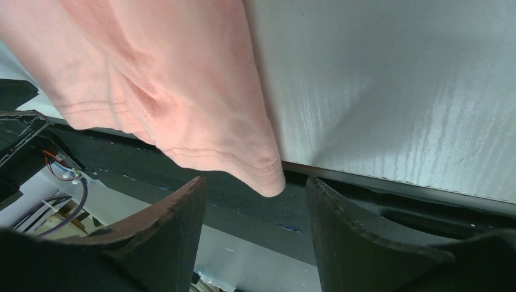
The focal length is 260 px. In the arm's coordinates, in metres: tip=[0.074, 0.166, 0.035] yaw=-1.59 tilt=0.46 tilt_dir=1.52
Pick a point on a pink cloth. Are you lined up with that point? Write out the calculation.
Pink cloth: pixel (140, 65)
Going straight down, the gripper lands at: (257, 168)
Gap right in the image: about -0.075 m
Gap up in the image: about 0.042 m
Image right, in the arm's axes = (cos(yaw), sin(yaw)) = (cos(-1.59), sin(-1.59)) = (-0.019, -1.000)
Image up, in the arm's axes = (-sin(yaw), cos(yaw)) = (1.000, -0.019)
Move = gap right * image right + gap up * image up = -0.075 * (-0.019, -1.000) + 0.042 * (1.000, -0.019) = (0.043, 0.074) m
Target = tip + move = (0.074, 0.166) + (0.043, 0.074) = (0.117, 0.240) m
Length of the move = sqrt(0.043^2 + 0.074^2) = 0.086 m
Lined up (within 0.02 m)? 0.086 >= 0.02, so no
